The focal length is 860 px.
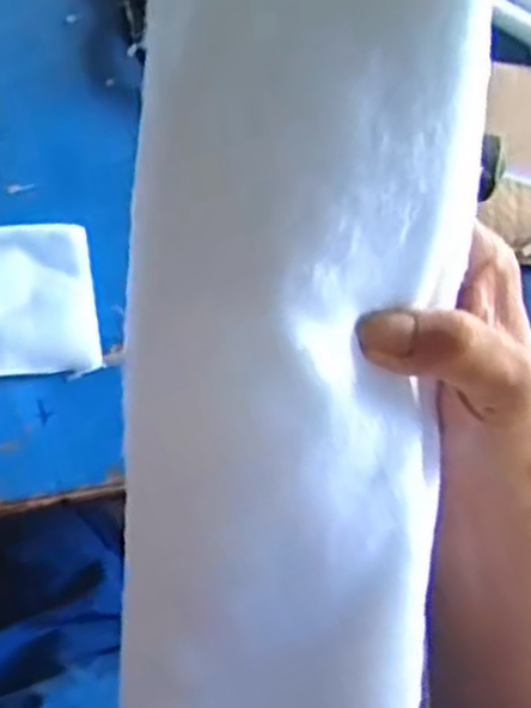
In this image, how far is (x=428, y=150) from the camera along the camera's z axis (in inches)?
9.81

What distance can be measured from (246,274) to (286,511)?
0.073 metres

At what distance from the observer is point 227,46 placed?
240 millimetres

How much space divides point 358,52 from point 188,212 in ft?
0.210

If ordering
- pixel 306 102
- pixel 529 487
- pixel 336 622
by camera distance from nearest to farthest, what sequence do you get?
pixel 306 102 < pixel 336 622 < pixel 529 487

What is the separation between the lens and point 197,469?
0.855 ft

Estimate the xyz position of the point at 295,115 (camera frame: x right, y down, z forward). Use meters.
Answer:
(0.008, -0.067, 0.243)

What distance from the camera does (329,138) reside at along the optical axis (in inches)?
9.61

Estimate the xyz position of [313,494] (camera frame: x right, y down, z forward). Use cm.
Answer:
(1.4, 4.2, 26.5)

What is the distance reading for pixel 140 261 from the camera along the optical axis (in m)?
0.253

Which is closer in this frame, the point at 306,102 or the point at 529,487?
the point at 306,102

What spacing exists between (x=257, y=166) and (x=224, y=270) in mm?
31

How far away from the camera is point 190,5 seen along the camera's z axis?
240mm

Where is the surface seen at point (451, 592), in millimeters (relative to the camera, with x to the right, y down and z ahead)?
(71, 93, 356)

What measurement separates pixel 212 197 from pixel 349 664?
0.148 m

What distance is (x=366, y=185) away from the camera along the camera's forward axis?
0.808 ft

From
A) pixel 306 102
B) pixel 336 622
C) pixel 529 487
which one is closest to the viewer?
pixel 306 102

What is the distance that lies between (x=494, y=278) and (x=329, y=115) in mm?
93

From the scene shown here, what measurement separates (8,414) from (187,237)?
0.215 meters

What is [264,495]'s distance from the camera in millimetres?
263

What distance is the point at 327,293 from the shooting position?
0.252 meters
